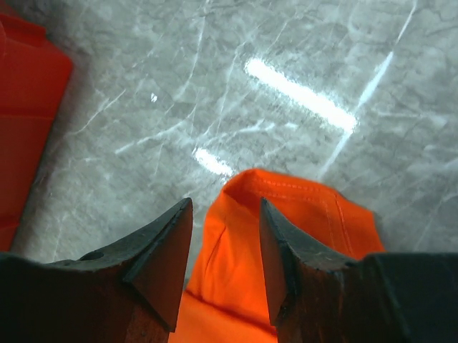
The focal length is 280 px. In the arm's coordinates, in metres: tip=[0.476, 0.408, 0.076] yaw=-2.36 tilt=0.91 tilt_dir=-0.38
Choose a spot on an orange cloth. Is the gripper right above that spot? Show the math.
Orange cloth: pixel (223, 309)
Going straight down, the gripper lands at: (258, 193)
Error right in the picture: about -0.022 m
Error up in the picture: about -0.083 m
Picture right, in the arm's axes = (cos(yaw), sin(yaw)) = (cos(-2.36), sin(-2.36)) = (-0.710, -0.704)
Picture up, in the arm's axes = (-sin(yaw), cos(yaw)) = (0.704, -0.710)
Move = error right * picture right + error up * picture up = -0.022 * (-0.710, -0.704) + (-0.083) * (0.704, -0.710) = (-0.043, 0.074) m
Target = tip + move = (0.476, 0.408) + (-0.043, 0.074) = (0.433, 0.482) m
Distance to move = sqrt((-0.043)^2 + 0.074^2) = 0.086 m
Lined up (within 0.02 m)? 0.086 >= 0.02, so no
